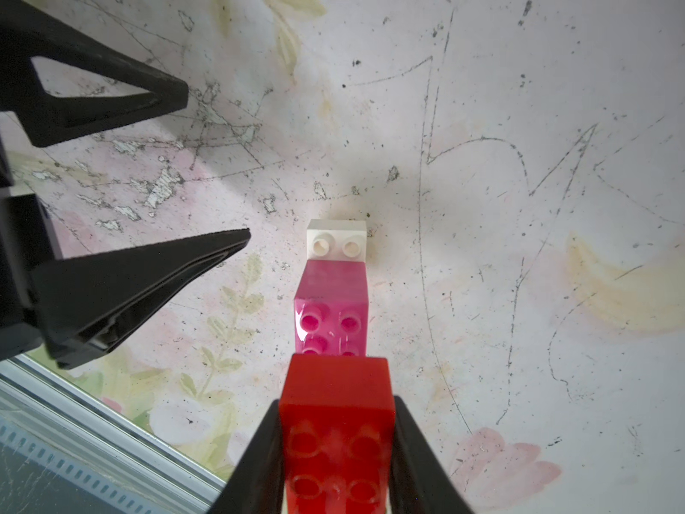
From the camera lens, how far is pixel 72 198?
8.16 inches

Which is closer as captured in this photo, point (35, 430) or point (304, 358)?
point (304, 358)

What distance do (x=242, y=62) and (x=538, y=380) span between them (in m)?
0.317

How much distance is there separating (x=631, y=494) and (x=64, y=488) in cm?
60.4

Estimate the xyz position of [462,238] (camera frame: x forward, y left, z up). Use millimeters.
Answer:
(208, -85, 13)

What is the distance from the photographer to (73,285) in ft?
0.277

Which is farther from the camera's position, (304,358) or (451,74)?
(451,74)

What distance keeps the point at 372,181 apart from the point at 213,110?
11.3 centimetres

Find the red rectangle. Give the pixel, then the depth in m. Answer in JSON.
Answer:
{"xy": [336, 427], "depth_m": 0.080}

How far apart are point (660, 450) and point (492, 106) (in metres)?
0.330

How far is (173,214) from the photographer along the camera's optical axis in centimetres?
20.9

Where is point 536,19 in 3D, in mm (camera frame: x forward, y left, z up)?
(162, -108, 124)

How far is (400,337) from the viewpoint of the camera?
0.787ft

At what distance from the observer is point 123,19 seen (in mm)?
166

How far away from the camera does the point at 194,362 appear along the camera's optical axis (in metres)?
0.257

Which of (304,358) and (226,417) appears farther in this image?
(226,417)

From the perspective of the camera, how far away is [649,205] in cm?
19.6

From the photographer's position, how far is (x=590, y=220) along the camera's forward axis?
201mm
